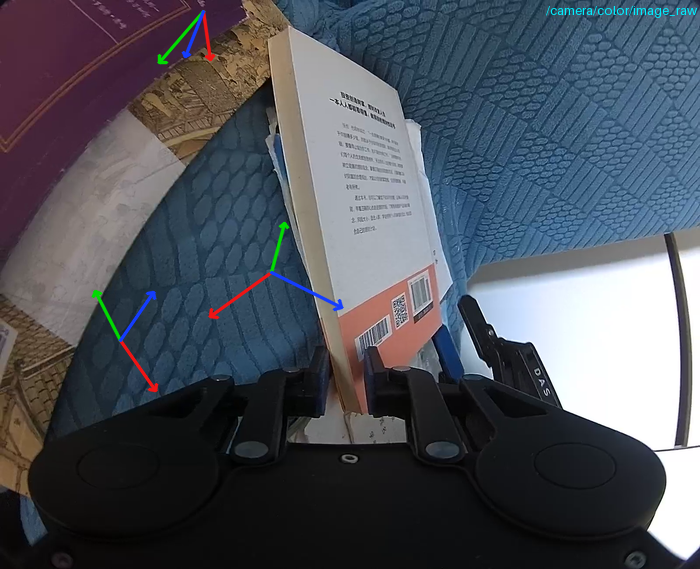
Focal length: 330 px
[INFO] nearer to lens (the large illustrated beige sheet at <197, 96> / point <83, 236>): Point <83, 236>.
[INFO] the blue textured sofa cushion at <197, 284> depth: 0.124 m.
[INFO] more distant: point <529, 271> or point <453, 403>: Point <529, 271>.
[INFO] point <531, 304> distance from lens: 0.451 m.
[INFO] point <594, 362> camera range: 0.352 m.
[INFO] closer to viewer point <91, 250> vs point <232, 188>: Point <91, 250>.
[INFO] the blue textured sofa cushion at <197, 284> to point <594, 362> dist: 0.482 m.
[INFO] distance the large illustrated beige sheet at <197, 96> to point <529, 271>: 0.515 m.
